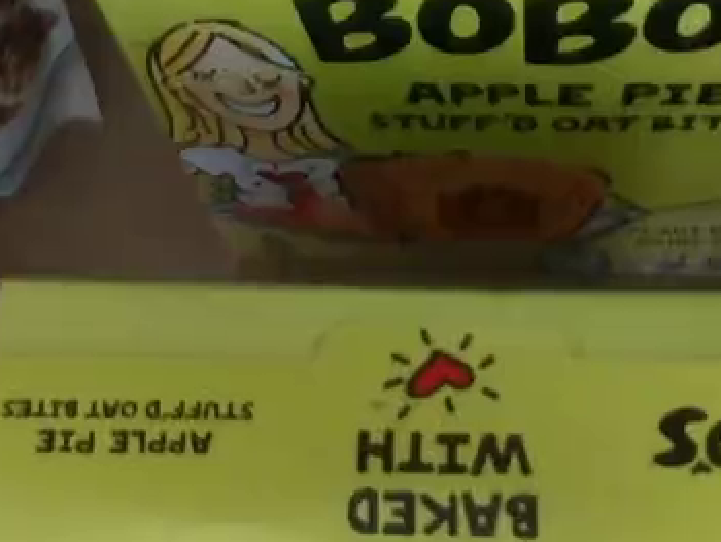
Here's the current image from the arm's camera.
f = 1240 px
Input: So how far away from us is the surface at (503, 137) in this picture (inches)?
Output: About 10.8 inches from the camera.
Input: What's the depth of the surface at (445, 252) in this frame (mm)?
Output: The surface at (445, 252) sits about 337 millimeters away.
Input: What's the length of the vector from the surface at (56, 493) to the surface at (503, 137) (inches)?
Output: About 5.2 inches.
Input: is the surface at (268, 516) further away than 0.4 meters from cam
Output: No.
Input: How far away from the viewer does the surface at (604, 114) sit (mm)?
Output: 264 millimeters, roughly.
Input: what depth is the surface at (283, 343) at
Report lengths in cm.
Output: I'd say 19.8 centimeters.
